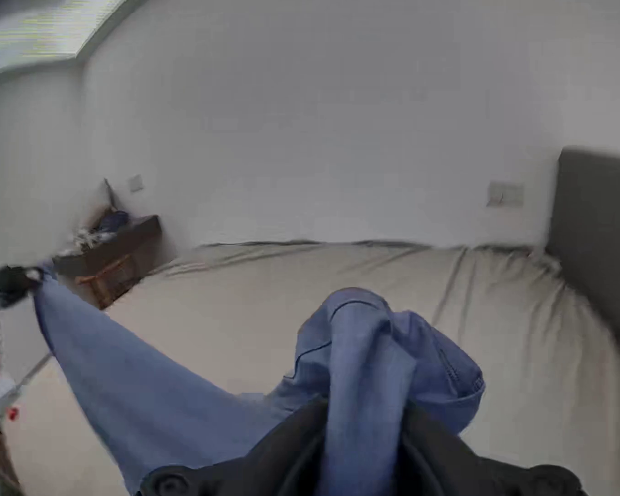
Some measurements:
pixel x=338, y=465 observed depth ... 6 cm
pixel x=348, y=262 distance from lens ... 105 cm
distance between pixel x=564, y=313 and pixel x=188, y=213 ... 189 cm
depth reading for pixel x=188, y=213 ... 152 cm
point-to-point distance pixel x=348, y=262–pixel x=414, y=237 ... 35 cm
